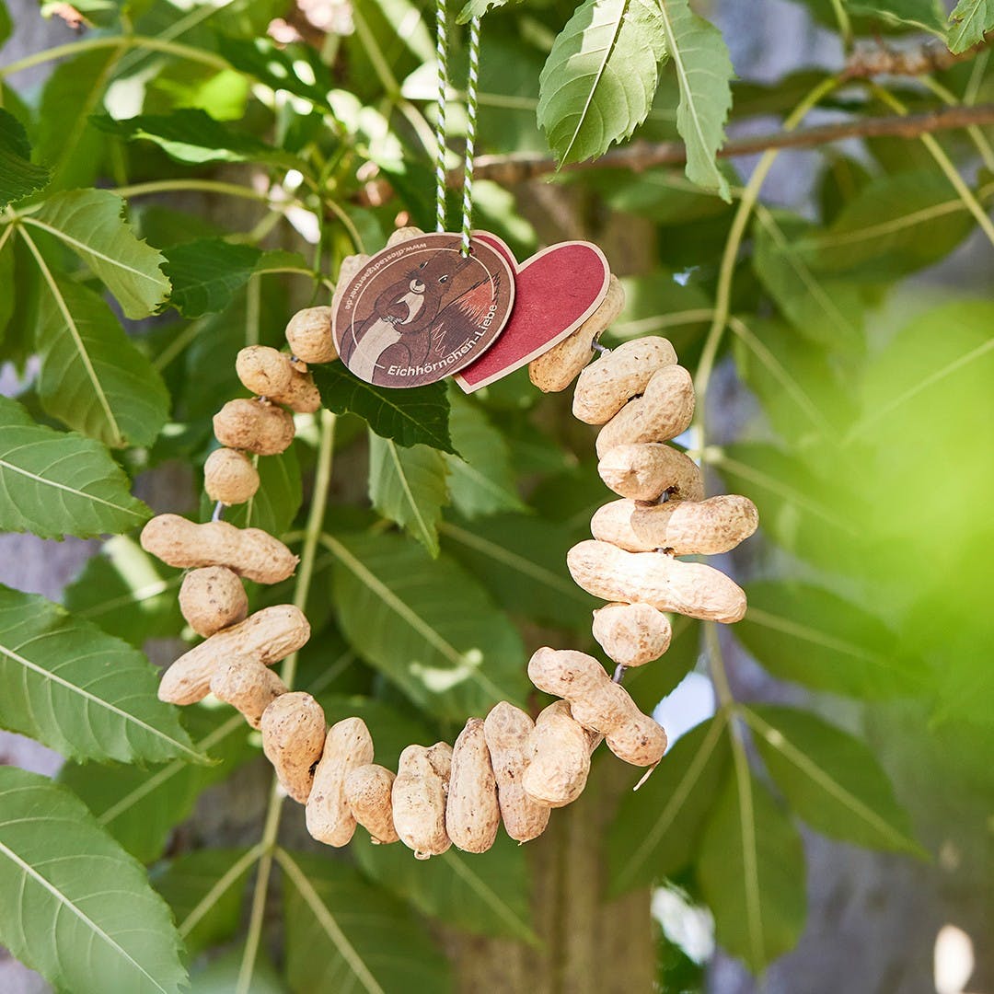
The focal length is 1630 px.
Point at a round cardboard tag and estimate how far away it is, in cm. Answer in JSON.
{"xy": [421, 310], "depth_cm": 43.7}
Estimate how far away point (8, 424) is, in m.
0.445
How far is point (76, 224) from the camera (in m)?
0.466
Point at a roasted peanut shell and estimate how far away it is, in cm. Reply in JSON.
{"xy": [656, 581], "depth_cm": 41.4}
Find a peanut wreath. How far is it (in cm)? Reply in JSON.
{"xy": [579, 681], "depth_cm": 40.7}
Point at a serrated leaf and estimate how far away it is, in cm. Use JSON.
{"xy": [196, 137], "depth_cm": 50.6}
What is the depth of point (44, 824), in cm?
45.2
